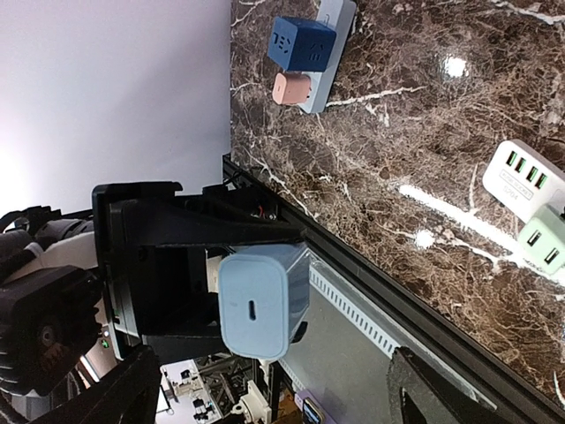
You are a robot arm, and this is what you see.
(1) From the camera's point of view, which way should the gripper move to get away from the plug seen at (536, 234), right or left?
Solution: Left
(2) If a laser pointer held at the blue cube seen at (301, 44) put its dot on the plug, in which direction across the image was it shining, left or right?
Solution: Right
